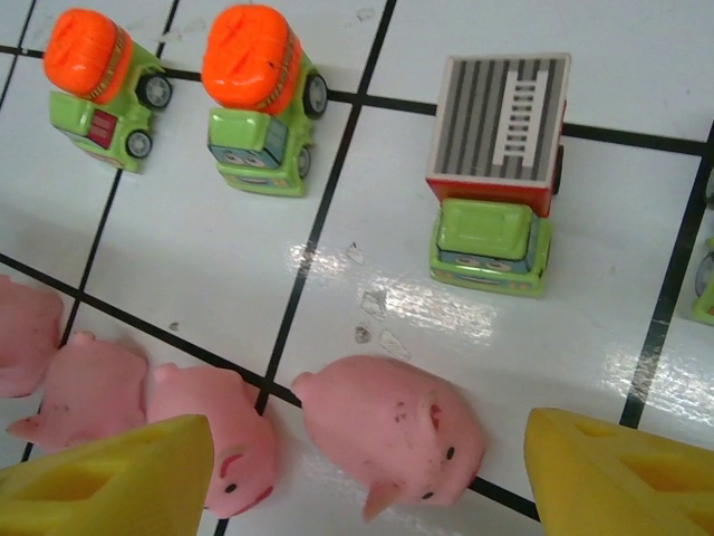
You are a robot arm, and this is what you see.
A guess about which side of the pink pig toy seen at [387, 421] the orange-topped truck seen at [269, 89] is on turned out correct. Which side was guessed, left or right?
Left.

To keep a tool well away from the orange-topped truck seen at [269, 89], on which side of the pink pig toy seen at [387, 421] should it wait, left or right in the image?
Right.

